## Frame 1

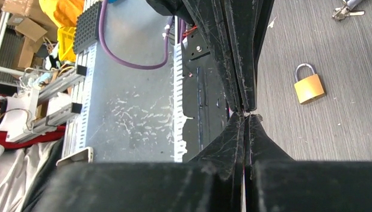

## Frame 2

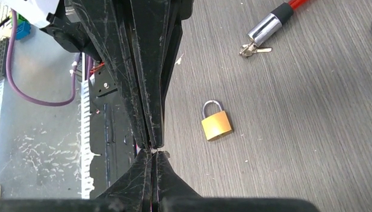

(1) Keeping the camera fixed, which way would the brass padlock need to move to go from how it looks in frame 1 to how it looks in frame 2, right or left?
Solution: left
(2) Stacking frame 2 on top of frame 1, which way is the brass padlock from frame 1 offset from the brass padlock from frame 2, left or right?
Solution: right
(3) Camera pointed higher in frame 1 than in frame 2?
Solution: no
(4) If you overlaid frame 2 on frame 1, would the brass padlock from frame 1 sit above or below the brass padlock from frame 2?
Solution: above
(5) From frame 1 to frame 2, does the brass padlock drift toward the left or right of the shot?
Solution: left
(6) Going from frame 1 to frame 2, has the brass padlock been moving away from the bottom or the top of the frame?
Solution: the top
